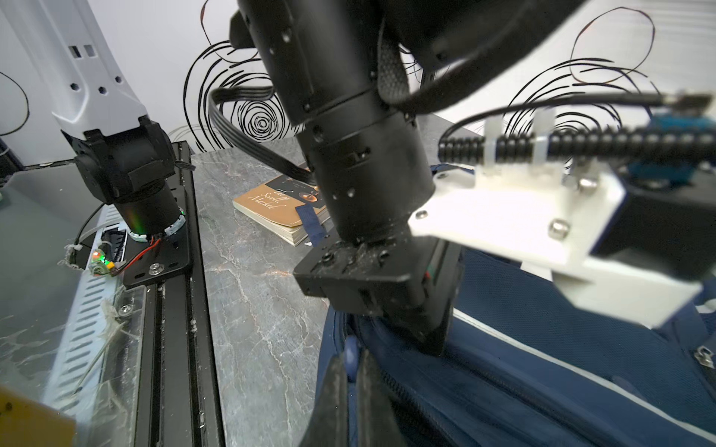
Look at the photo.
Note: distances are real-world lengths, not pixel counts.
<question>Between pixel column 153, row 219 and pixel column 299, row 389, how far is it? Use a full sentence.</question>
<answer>Measured point to point, pixel column 299, row 389 and pixel column 153, row 219 are 28.1cm apart.</answer>
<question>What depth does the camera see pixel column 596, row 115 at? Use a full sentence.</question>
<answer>The estimated depth of pixel column 596, row 115 from the camera is 51.5cm.</answer>
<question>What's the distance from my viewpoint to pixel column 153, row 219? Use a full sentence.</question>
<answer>The estimated depth of pixel column 153, row 219 from the camera is 33.3cm.</answer>
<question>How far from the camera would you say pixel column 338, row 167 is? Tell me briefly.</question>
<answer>The depth of pixel column 338, row 167 is 9.9cm.</answer>
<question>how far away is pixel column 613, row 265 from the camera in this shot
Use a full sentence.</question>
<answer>As far as I can tell, pixel column 613, row 265 is 7.7cm from the camera.</answer>
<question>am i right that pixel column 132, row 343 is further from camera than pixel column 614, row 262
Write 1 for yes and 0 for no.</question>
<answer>1</answer>
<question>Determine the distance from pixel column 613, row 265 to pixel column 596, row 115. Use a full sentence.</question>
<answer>As the crow flies, pixel column 613, row 265 to pixel column 596, row 115 is 65.0cm.</answer>
